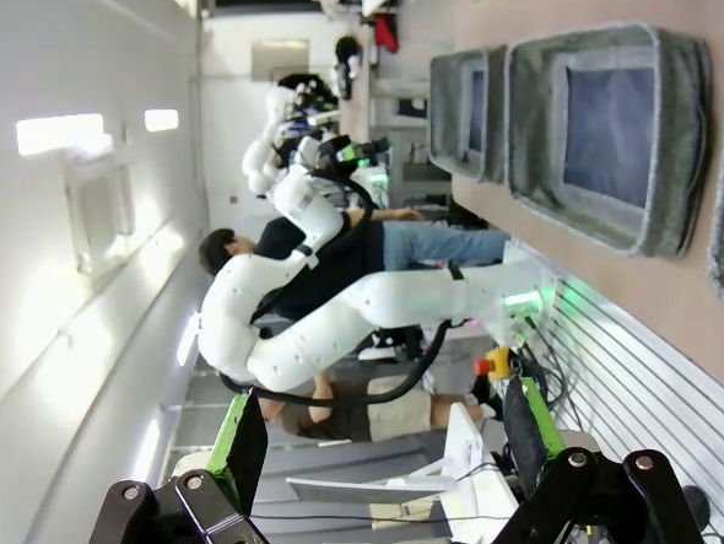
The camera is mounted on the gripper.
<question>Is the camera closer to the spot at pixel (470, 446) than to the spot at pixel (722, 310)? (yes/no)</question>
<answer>No</answer>
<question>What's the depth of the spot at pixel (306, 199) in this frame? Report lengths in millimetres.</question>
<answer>1066 millimeters</answer>
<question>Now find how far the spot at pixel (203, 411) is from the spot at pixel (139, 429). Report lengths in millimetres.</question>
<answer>748 millimeters</answer>
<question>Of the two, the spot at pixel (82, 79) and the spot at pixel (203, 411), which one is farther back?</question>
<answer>The spot at pixel (203, 411)</answer>
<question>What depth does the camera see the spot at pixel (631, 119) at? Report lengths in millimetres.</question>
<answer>421 millimeters</answer>
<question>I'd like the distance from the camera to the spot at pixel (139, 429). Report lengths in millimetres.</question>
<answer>2887 millimeters</answer>
